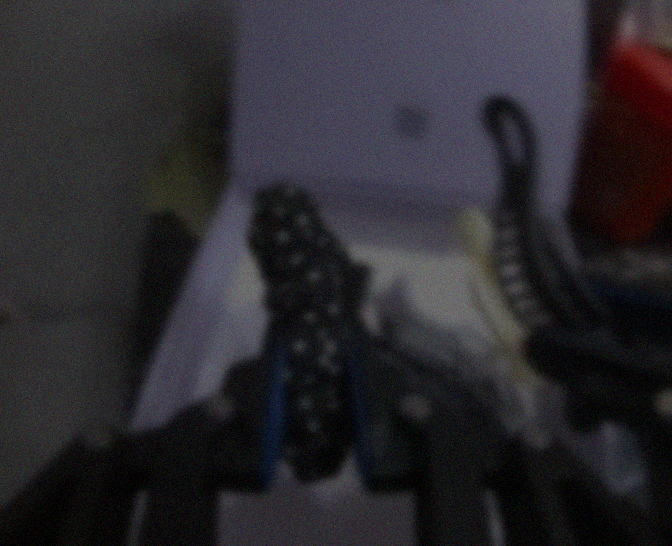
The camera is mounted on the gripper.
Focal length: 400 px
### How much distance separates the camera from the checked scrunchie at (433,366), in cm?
20.3 cm

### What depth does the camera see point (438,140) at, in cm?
22.3 cm

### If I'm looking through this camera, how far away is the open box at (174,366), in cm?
18.6 cm

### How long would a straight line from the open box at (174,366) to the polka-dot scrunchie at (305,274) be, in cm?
11.0 cm

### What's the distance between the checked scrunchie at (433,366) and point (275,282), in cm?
11.8 cm

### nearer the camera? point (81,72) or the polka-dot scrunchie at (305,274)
the polka-dot scrunchie at (305,274)

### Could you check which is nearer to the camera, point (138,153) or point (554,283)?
point (554,283)

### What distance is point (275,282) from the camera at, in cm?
12.0 cm

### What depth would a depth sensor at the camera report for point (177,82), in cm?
33.4 cm

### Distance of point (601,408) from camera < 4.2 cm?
no

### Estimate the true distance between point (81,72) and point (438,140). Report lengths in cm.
34.2 cm

